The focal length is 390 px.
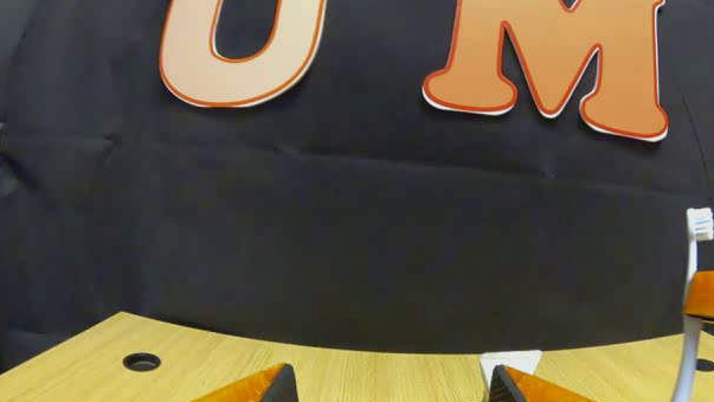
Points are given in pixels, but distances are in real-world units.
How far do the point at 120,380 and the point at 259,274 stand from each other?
1.000 feet

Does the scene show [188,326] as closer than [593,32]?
No

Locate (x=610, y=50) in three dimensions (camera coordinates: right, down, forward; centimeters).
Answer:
(39.1, -27.2, 45.2)

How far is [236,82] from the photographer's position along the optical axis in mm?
539

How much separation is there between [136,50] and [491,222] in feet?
2.275

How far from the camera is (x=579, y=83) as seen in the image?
0.472 meters

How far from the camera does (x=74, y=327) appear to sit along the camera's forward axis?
23.67 inches

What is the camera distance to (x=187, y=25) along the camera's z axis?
1.750ft

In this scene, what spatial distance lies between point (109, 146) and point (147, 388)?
1.548 ft

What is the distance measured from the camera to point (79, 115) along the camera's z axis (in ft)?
1.887

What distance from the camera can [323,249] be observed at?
1.873ft

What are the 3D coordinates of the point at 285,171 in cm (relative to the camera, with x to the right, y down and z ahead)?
(-10.6, -5.0, 55.4)

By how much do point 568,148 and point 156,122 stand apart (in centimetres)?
66.2

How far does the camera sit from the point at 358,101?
1.711ft

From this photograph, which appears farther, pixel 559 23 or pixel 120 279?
pixel 120 279

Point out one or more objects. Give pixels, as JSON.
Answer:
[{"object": "white toothbrush", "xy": [690, 269]}]

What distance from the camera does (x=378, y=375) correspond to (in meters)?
0.520
